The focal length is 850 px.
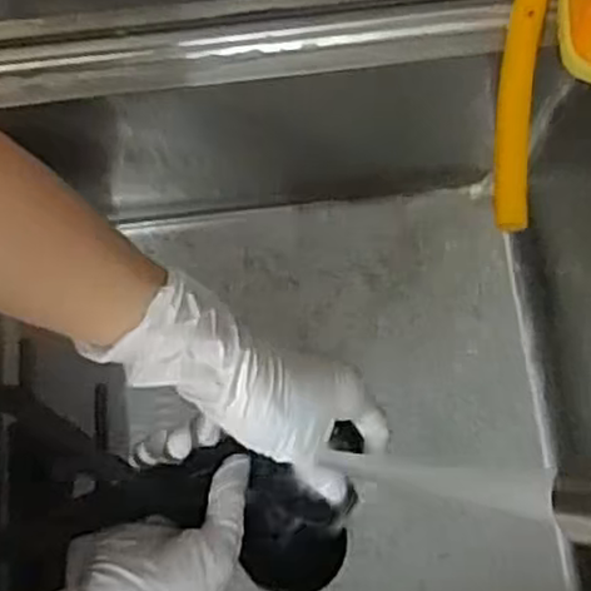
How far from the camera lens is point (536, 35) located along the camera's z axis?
0.447 meters

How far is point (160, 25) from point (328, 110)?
0.174 metres

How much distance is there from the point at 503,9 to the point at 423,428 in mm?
378

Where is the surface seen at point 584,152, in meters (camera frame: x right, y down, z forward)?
(0.245, -0.122, 0.697)

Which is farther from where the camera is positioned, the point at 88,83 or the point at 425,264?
the point at 425,264

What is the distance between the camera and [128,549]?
464 millimetres

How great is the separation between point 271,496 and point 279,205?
11.21 inches

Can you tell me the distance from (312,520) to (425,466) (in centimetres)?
23.5

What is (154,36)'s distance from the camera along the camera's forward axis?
0.468m

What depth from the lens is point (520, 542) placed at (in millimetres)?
697

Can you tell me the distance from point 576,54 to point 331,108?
228mm

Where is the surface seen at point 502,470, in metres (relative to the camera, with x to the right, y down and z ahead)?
(0.170, 0.140, 0.707)

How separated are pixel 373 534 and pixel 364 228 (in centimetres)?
24.9

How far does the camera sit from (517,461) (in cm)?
70.5

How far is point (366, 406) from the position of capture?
0.493 m

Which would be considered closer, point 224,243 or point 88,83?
point 88,83

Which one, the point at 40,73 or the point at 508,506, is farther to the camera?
the point at 508,506

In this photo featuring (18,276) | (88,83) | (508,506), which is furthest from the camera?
(508,506)

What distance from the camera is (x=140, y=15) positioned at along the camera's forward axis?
18.57 inches

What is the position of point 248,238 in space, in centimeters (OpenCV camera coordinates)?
(-4.0, -5.1, 73.8)

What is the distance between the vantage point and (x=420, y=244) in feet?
2.351

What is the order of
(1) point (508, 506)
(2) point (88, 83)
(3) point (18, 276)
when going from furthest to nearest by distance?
(1) point (508, 506)
(2) point (88, 83)
(3) point (18, 276)

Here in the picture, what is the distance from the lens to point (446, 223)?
709 millimetres
